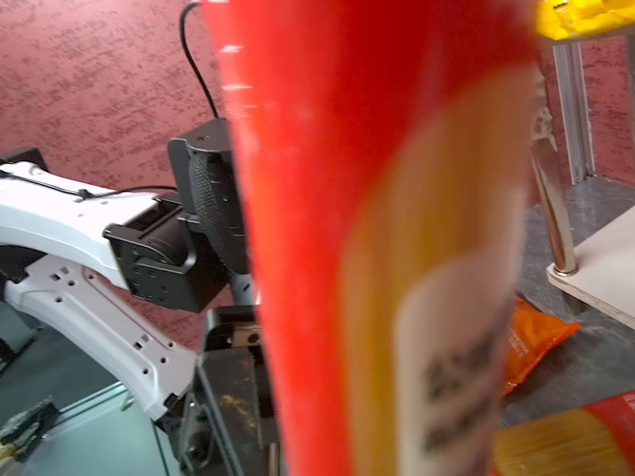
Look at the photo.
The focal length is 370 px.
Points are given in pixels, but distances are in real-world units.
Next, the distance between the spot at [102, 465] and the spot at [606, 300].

76.7 cm.

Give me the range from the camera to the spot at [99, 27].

60.4 cm.

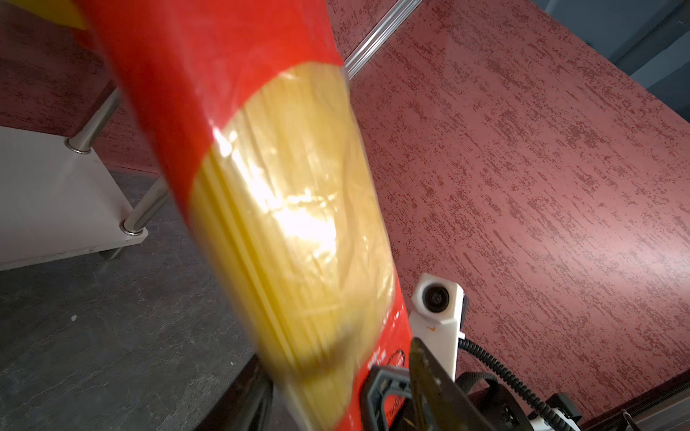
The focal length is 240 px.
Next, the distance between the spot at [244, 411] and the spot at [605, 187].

77.5 cm.

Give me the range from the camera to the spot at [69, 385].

27.9 cm.

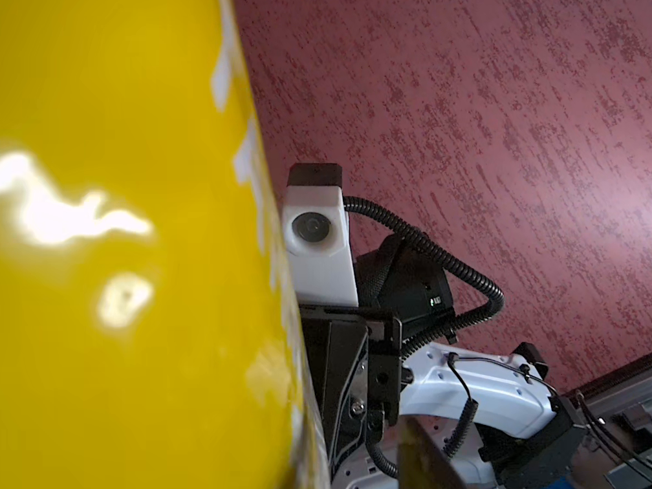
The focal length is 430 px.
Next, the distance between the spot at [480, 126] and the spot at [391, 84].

16.3 cm.

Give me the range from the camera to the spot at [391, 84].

74.8 cm.

